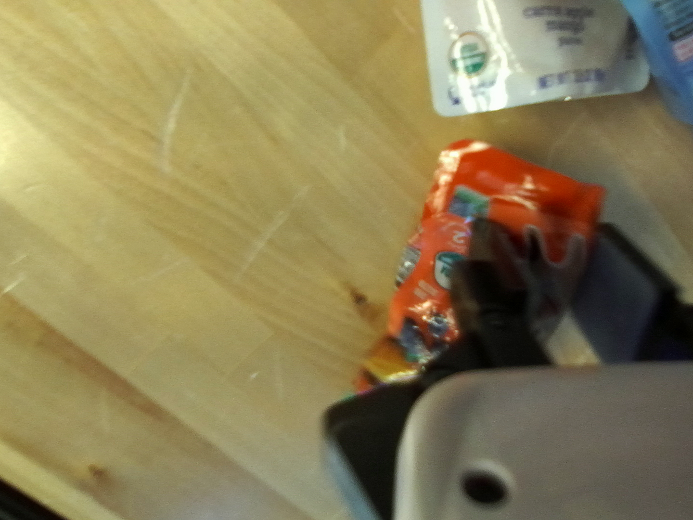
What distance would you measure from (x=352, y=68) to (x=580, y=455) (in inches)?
5.33

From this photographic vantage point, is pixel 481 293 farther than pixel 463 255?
No

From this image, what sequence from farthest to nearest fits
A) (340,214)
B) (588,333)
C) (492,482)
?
(340,214)
(588,333)
(492,482)

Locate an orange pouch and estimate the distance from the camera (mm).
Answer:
[432,279], 171 mm

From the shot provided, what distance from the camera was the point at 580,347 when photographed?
214 millimetres

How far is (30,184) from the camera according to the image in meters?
0.171

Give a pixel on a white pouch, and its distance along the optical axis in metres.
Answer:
(536,58), 0.141 metres

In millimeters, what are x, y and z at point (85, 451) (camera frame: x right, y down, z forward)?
(-108, 79, 209)

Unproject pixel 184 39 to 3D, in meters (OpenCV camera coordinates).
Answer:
(-0.052, -0.071, 0.160)

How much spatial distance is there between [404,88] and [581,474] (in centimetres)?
13.5

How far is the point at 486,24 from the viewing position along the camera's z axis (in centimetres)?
14.2

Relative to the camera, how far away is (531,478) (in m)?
0.072

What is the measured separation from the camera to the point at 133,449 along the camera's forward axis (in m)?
0.211

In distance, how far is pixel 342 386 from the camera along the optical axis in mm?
210

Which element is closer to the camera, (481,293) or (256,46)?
(481,293)

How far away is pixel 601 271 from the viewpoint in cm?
14.7

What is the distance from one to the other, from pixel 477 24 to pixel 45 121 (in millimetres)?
139

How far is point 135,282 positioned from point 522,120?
152mm

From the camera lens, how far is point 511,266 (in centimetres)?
14.5
